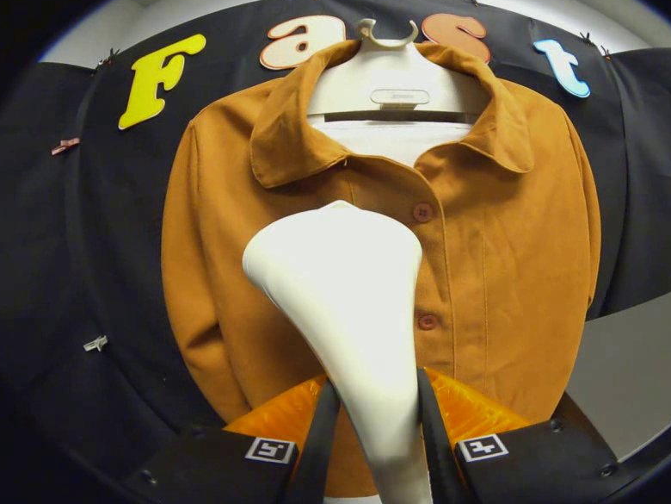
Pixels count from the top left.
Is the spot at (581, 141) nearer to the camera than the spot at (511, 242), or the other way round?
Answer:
spot at (511, 242)
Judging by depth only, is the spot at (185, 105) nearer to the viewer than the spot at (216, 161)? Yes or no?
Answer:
No
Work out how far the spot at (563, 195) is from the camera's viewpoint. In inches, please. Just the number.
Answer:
6
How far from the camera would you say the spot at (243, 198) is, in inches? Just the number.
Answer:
7
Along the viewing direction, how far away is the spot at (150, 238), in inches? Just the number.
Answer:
25
